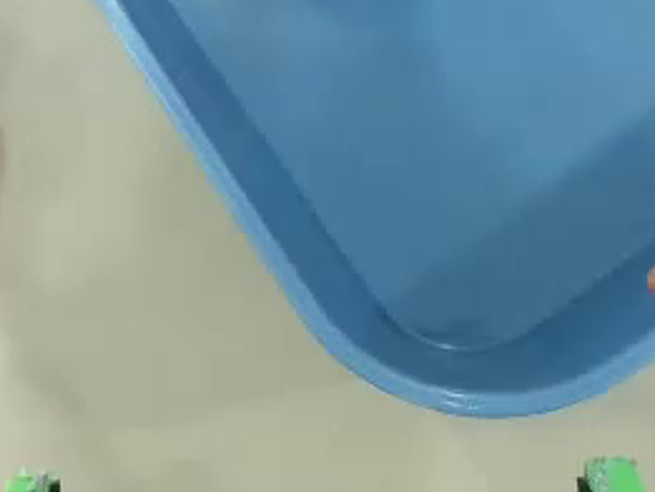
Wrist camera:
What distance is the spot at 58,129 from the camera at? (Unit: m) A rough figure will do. Seen from the camera, the spot at 58,129 lies at a depth of 0.27 m.
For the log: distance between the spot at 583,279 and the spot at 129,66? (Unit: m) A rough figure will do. The vector from the spot at 583,279 to the spot at 129,66 has a length of 0.15 m.
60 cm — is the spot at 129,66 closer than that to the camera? Yep.
